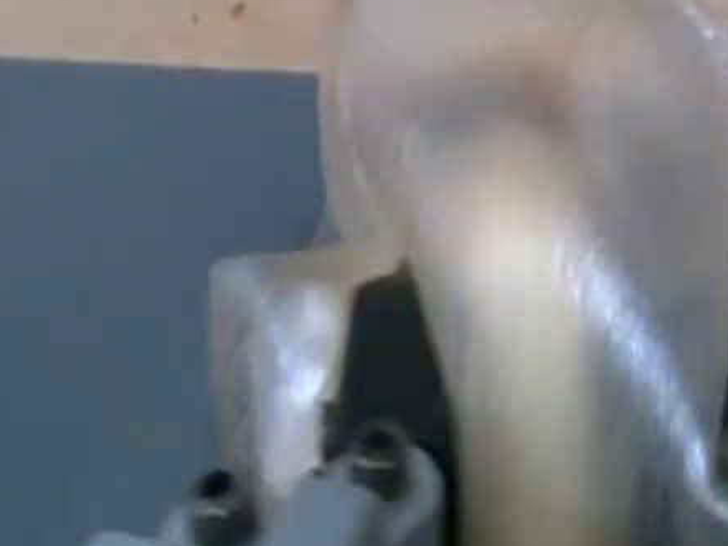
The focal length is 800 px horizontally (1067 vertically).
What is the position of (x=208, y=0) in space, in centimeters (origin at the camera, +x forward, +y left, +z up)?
(22.3, 4.1, 5.5)

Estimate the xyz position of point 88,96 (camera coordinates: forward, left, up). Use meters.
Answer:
(0.204, 0.066, 0.032)

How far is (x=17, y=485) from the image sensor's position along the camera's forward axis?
143mm

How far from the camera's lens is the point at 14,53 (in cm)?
22.6

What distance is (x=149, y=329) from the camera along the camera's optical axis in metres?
0.157

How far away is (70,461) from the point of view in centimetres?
14.4

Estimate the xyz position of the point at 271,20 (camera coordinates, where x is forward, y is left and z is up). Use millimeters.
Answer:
(212, 23, 49)

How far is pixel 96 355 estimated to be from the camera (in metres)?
0.156

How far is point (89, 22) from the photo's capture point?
8.98 inches

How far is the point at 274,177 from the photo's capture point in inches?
6.87

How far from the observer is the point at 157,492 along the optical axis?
0.446 ft

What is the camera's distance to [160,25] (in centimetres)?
22.0
